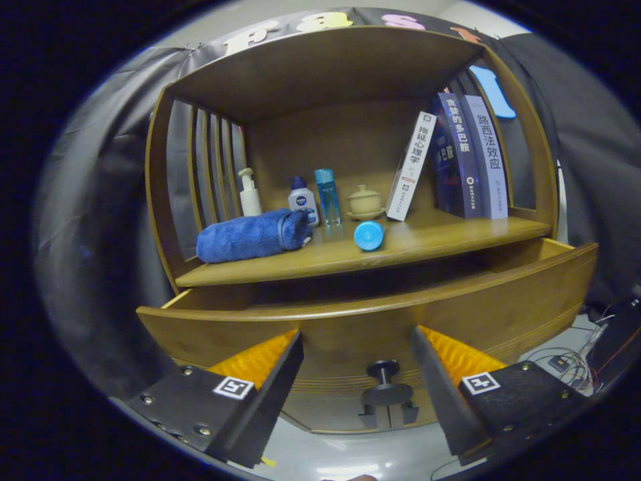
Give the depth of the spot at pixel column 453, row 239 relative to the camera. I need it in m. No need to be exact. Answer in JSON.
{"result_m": 0.21}
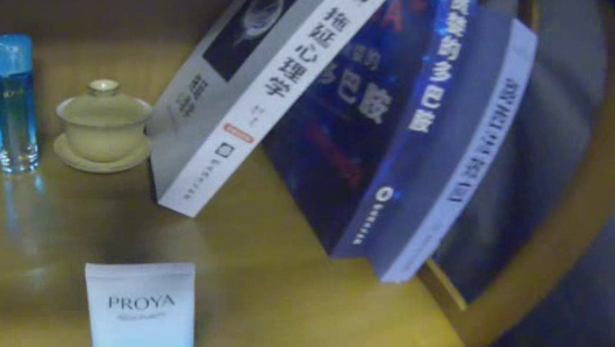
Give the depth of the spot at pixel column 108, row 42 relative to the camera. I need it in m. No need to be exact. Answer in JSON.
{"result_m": 0.32}
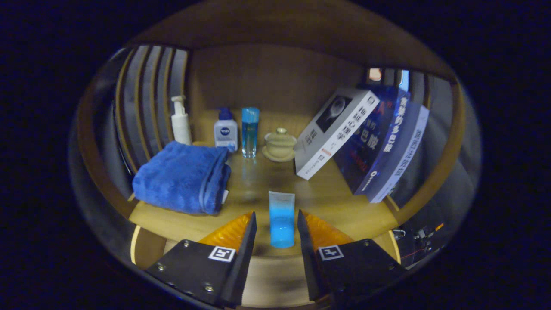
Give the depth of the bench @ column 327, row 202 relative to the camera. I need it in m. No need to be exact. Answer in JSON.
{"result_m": 0.25}
